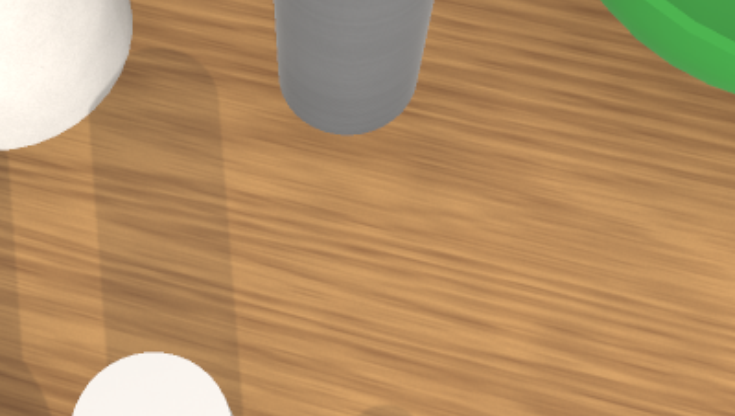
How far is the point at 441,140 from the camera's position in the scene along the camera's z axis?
0.276 m

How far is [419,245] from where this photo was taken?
10.39 inches

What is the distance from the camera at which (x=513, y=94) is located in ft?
0.924

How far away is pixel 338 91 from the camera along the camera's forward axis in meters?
0.251

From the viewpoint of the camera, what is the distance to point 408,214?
0.267m

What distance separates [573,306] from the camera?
26.0 cm

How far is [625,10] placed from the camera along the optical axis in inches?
9.51

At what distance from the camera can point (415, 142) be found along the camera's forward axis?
0.275 meters

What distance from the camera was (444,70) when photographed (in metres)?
0.283
